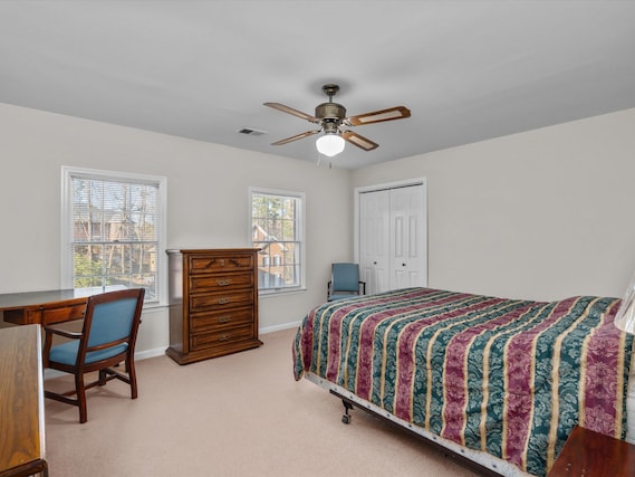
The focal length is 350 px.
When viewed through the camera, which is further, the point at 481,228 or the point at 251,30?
the point at 481,228

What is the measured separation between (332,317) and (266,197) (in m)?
2.81

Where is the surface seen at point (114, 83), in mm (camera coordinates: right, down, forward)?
(-1603, -1225, 2792)

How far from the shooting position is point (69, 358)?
2.62 m

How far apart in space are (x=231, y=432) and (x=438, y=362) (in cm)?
152

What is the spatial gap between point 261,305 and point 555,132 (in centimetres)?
413

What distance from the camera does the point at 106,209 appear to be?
12.6 feet

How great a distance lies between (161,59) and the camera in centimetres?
243

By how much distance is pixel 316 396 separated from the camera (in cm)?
305

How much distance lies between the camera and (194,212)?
438 cm

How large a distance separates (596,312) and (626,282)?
5.27 ft

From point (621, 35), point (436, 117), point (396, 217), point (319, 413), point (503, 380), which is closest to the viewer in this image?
point (503, 380)

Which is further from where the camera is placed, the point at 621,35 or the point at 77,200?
the point at 77,200

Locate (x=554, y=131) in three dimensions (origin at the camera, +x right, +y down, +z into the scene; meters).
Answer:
(2.53, -1.15, 3.71)

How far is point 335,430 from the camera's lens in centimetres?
249

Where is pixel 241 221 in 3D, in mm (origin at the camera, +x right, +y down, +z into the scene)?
(-1029, -228, 4777)

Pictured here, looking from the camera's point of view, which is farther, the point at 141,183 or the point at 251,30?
the point at 141,183

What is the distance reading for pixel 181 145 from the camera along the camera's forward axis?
4.27 meters

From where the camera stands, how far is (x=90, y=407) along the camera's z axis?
2.83 m

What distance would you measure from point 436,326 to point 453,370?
34cm

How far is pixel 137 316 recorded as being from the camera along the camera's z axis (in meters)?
2.96

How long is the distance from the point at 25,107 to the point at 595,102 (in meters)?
5.21

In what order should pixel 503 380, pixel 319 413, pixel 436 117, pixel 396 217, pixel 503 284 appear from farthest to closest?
pixel 396 217, pixel 503 284, pixel 436 117, pixel 319 413, pixel 503 380
